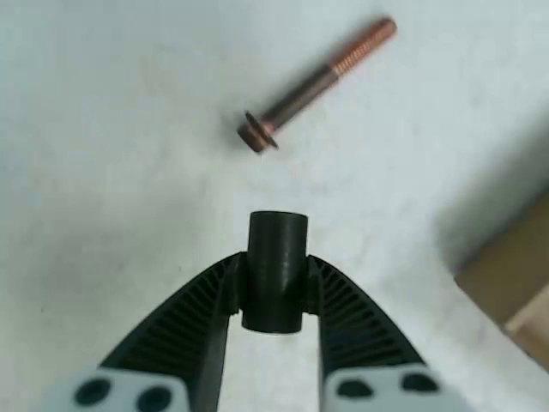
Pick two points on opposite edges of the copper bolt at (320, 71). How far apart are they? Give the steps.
True size ≈ 7.5 cm
Endpoints: (245, 143), (375, 20)
Apparent size = √((375 - 245)² + (143 - 20)²) = 179 px
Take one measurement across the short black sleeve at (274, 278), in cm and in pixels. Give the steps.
True size ≈ 3.8 cm
Endpoints: (271, 332), (279, 211)
Apparent size = √((279 - 271)² + (332 - 211)²) = 121 px
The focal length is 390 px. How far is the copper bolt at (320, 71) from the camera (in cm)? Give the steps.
Depth = focal length × true size / apparent size = 390 × 7.5 / 179 = 16.3 cm
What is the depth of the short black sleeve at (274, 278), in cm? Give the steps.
Depth = focal length × true size / apparent size = 390 × 3.8 / 121 = 12.2 cm
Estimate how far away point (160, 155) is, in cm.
17.6
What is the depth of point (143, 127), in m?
0.173
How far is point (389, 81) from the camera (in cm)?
16.8
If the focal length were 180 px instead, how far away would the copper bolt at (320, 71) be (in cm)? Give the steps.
Depth = focal length × true size / apparent size = 180 × 7.5 / 179 = 7.5 cm
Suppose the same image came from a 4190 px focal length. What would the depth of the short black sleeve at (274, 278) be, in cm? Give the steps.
Depth = focal length × true size / apparent size = 4190 × 3.8 / 121 = 131.6 cm
